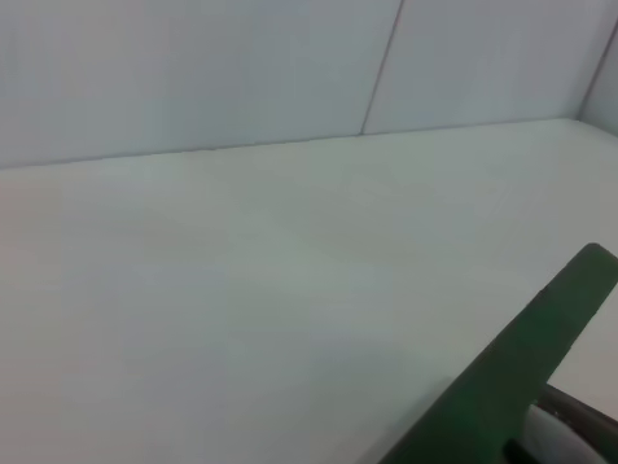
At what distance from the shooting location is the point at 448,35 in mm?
614

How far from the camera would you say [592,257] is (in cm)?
28.1

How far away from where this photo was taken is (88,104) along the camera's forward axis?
40.8 cm

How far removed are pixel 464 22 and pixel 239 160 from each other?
0.241 m

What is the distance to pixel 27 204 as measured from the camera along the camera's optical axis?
370 millimetres

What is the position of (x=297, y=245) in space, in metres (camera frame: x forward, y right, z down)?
(0.410, -0.006, 0.007)

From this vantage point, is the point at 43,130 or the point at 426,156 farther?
the point at 426,156

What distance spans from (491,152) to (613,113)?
0.872 ft

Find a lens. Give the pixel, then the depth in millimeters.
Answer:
(559, 451), 280 millimeters

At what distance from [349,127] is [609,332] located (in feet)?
0.805

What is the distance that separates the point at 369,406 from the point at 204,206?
0.163 m

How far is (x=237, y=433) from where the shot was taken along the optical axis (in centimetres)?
26.8

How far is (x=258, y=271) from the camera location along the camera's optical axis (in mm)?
373

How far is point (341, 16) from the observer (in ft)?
1.678

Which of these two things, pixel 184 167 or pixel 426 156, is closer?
pixel 184 167

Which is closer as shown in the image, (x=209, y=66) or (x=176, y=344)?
(x=176, y=344)

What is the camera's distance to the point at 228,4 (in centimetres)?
43.9

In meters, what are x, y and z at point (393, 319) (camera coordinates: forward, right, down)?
(0.368, 0.039, 0.041)
